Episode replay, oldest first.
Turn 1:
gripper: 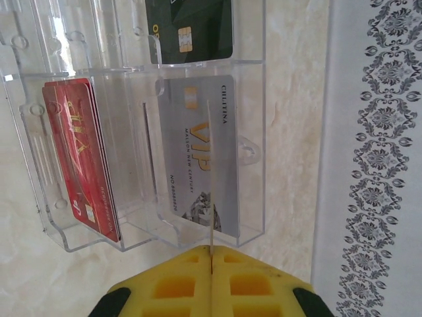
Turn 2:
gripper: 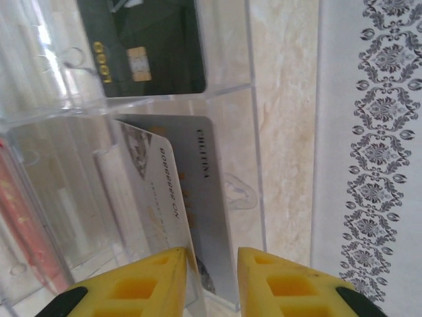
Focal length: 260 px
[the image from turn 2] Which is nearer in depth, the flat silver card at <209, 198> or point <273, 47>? The flat silver card at <209, 198>.
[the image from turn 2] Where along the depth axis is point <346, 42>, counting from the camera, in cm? 32.5 centimeters.
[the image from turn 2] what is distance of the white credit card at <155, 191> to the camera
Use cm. 10.7 centimeters.
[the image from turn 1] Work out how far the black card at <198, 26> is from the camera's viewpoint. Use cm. 12.1 centimeters.
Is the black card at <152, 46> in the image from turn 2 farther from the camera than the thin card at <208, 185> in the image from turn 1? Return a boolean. False
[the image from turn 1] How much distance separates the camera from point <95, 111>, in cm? 12.4 centimeters.
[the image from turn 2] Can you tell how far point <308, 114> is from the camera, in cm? 33.1 centimeters.
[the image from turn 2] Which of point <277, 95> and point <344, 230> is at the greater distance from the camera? Point <344, 230>.
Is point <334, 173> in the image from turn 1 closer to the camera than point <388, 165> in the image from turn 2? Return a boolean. False
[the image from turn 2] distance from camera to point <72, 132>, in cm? 14.3 centimeters.
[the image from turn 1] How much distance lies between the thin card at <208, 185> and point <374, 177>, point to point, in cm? 34.1 centimeters.
